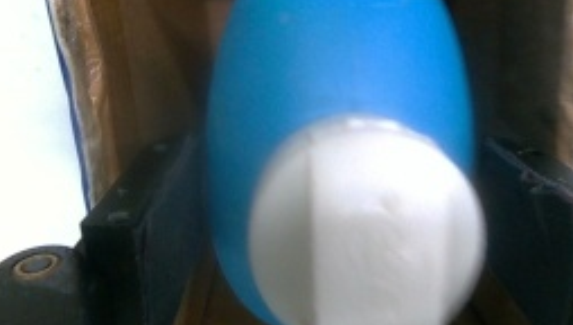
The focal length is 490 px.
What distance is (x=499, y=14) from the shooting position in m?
0.114

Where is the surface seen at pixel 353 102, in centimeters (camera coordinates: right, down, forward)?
(0.9, -0.9, 6.9)

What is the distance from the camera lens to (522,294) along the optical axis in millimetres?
82

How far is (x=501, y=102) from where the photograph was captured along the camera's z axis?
0.108 meters

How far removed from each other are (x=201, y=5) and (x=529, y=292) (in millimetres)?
189

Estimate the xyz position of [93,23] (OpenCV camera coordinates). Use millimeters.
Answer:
(-39, -28, 97)

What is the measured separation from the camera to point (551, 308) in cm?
7.5

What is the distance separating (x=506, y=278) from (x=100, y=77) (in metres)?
0.085

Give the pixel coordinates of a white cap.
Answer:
[341,170]

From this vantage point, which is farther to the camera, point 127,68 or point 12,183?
point 12,183

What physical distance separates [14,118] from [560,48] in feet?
0.876

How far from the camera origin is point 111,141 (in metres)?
0.088

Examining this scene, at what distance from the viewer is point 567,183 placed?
0.074m

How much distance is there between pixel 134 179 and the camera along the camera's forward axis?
0.267ft

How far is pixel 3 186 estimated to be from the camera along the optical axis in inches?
11.07

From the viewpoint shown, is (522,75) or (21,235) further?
(21,235)

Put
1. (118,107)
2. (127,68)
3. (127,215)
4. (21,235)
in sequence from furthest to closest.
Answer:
(21,235) → (127,68) → (118,107) → (127,215)
